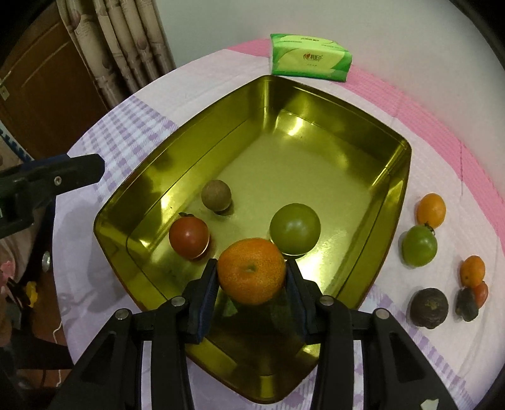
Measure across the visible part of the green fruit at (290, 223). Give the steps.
Physical span ≈ 3.4 cm
Endpoints: (280, 209), (311, 249)
Span in the image = √((311 − 280)² + (249 − 209)²) = 51 px
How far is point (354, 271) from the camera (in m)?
0.13
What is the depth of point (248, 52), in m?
0.33
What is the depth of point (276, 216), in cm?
13.3
